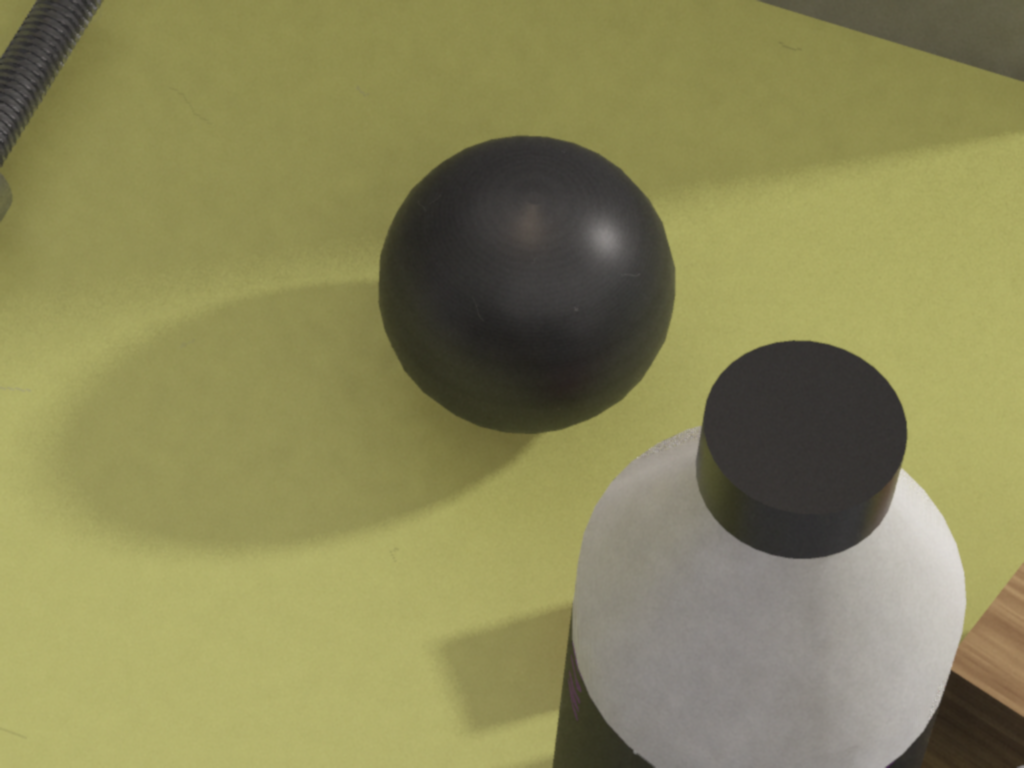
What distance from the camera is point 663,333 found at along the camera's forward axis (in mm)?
687

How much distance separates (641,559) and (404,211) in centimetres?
14.7

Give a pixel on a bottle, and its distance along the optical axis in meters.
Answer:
(765, 584), 0.541 meters

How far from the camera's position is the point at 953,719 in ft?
2.125

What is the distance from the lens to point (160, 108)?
74.8 cm

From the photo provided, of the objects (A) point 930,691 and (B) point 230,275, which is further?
(B) point 230,275

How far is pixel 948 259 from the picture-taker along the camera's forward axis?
736 mm

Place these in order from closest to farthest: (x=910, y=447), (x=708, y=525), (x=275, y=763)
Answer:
(x=708, y=525), (x=275, y=763), (x=910, y=447)

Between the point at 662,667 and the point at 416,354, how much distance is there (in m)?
0.140

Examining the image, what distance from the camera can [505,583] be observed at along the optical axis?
0.691 m

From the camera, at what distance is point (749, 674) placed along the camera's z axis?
0.549m

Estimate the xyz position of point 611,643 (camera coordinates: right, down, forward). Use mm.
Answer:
(15, 40, 561)

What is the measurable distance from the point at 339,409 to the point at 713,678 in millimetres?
177

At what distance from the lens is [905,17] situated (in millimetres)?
758

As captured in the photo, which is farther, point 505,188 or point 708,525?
point 505,188

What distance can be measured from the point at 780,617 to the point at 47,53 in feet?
0.833

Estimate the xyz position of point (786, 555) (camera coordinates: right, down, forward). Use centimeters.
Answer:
(4.0, 2.5, 53.5)

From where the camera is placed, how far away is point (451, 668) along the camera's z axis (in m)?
0.681
